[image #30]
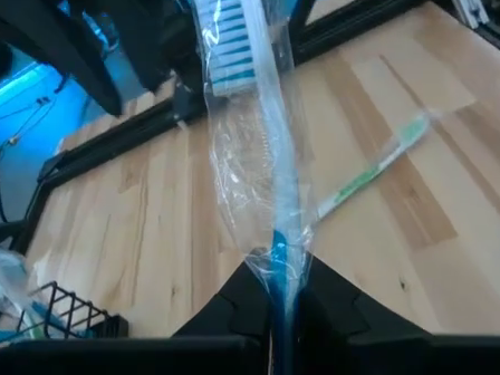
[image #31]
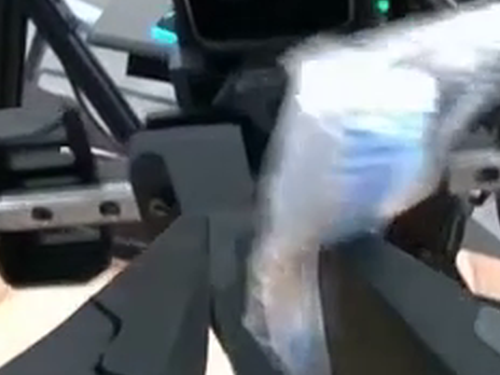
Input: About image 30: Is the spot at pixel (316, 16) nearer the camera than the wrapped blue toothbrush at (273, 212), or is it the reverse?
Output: the wrapped blue toothbrush at (273, 212)
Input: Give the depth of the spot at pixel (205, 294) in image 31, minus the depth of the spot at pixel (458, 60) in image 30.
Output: -33.2 centimeters
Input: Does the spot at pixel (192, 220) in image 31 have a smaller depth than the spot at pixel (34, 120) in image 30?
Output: yes
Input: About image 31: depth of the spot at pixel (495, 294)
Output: 68.3 centimeters
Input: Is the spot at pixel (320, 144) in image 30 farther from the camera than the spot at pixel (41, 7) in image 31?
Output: no
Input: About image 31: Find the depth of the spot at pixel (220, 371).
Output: 53.8 centimeters
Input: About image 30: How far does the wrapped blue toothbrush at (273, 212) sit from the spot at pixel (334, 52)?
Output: 51.9 centimeters
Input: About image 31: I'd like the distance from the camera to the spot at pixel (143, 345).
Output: 6.6 centimeters
